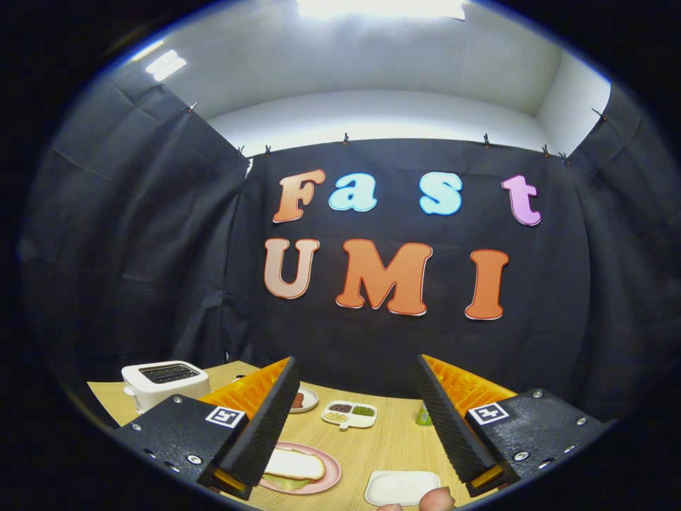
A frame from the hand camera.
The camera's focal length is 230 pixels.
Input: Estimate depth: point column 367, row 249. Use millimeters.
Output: 972 millimeters.
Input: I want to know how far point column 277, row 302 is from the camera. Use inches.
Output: 42.4 inches.
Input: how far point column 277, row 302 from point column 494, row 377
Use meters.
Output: 1.034 meters.
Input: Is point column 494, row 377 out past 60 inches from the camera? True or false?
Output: False.
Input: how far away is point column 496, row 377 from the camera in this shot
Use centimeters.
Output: 62.9 centimeters.
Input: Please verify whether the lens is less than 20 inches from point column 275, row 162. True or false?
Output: False.
